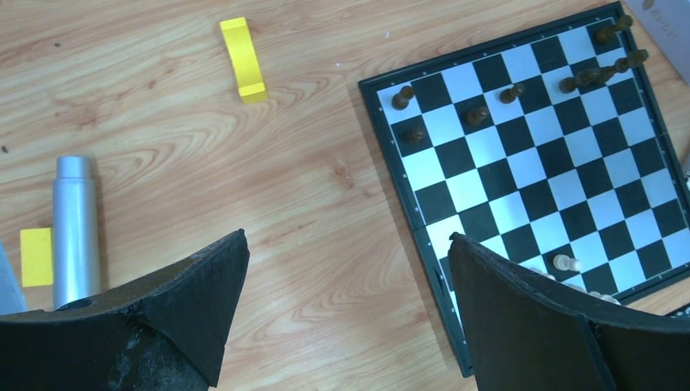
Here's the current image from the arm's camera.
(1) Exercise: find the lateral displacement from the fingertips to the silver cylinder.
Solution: Left by 9.5 inches.
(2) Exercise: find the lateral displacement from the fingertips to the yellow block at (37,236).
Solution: Left by 10.8 inches.
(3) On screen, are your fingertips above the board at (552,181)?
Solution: No.
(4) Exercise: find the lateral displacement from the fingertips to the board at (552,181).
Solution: Right by 8.4 inches.
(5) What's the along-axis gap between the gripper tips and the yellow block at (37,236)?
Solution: About 3.3 inches.
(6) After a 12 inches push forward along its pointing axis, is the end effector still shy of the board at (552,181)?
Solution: No.
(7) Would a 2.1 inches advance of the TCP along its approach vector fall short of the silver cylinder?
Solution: Yes.
